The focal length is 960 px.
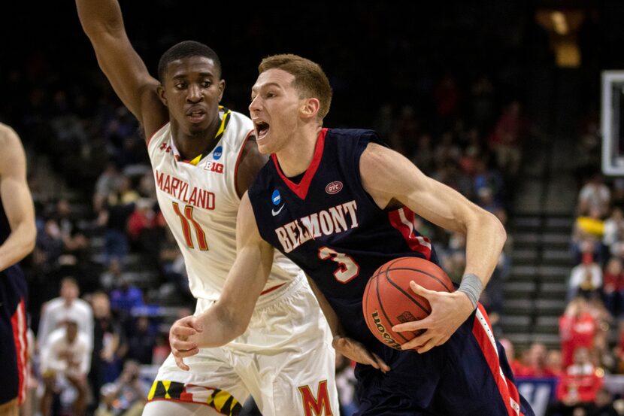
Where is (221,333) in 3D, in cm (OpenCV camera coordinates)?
(-40, 56, 426)

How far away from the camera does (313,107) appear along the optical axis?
4262mm

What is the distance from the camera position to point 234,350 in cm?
475

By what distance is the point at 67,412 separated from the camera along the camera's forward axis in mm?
11828

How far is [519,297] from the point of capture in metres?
16.7

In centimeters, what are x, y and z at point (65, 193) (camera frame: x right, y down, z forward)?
(-465, -27, 1808)

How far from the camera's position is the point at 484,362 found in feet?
13.0

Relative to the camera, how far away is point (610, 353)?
1370 cm

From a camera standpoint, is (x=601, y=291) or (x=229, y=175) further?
(x=601, y=291)

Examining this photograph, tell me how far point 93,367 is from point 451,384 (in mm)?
9107

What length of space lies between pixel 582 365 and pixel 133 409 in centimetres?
567

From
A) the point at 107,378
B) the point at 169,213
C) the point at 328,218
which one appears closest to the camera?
the point at 328,218

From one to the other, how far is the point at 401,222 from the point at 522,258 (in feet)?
45.8

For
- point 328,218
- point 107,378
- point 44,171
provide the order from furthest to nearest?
point 44,171
point 107,378
point 328,218

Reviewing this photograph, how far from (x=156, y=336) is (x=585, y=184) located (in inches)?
333

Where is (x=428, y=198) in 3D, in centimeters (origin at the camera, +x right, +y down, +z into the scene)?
(47, -4, 384)

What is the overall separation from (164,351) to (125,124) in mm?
6512

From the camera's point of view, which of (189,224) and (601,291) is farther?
(601,291)

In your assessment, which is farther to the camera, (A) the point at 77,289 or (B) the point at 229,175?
(A) the point at 77,289

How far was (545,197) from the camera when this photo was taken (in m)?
18.4

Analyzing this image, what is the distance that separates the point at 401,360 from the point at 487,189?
13.2m

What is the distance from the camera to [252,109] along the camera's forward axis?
13.8 feet

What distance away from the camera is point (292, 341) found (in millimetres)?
4711
